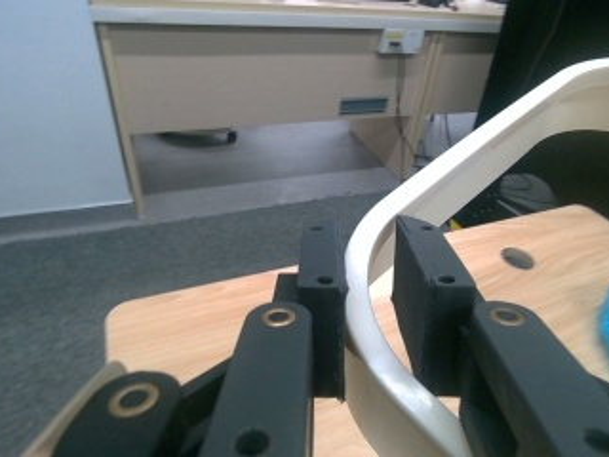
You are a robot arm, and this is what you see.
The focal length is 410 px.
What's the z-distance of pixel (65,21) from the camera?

44.2 in, roughly.

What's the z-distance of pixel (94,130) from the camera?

52.0 in, roughly.

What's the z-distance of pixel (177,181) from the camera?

68.6 in, roughly.

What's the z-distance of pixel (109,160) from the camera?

55.0 in, roughly.

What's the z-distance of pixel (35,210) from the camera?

55.4 in, roughly.

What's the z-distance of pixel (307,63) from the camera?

56.4 in, roughly.

